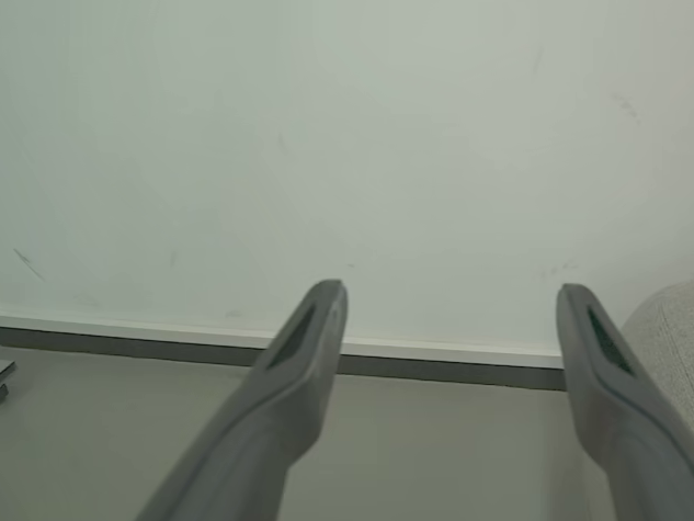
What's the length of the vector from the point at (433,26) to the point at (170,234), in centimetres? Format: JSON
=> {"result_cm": 49.1}
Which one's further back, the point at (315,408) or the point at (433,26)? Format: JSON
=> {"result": "point at (433,26)"}
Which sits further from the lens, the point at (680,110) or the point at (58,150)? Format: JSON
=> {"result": "point at (58,150)"}
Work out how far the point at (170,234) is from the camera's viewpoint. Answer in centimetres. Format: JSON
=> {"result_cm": 85.9}
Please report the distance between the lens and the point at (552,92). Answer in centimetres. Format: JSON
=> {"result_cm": 59.7}
